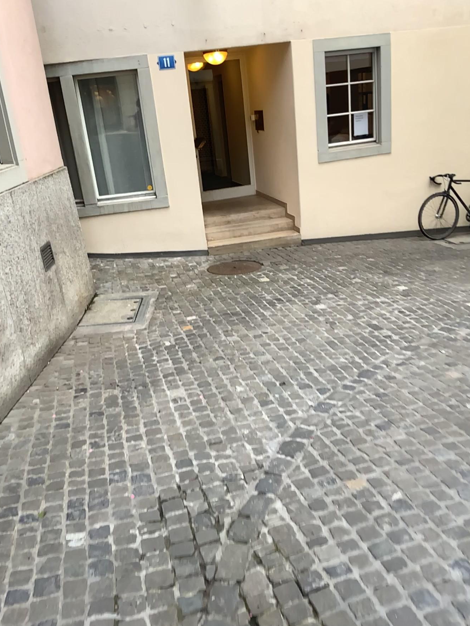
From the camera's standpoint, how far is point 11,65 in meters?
4.85

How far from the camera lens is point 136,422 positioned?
338 cm

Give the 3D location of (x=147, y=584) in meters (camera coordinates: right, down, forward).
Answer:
(-0.33, 1.03, 2.13)

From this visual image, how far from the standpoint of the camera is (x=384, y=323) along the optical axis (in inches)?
190

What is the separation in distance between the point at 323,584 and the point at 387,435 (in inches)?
45.9

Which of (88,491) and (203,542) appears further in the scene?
(88,491)

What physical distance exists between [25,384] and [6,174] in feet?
5.61

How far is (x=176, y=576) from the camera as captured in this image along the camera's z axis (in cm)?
217

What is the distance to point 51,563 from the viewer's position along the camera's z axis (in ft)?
7.41

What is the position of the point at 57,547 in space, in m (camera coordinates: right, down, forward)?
(-0.74, 0.97, 2.35)

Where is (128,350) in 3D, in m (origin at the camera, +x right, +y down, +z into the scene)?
(-0.85, 0.30, 4.55)

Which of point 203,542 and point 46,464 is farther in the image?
point 46,464

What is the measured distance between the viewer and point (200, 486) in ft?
8.92

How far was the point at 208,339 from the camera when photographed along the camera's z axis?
460cm

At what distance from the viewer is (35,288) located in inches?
179

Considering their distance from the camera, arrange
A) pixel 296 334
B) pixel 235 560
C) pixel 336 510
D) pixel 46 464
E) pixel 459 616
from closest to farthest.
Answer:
pixel 459 616 → pixel 235 560 → pixel 336 510 → pixel 46 464 → pixel 296 334

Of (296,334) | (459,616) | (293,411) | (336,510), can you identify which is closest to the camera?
(459,616)

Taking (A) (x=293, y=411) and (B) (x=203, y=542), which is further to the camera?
(A) (x=293, y=411)

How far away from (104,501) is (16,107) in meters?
3.70

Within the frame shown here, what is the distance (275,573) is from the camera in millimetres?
2110

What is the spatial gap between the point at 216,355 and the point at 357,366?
1047mm

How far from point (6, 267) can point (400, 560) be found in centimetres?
315

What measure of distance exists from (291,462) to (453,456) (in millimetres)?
786
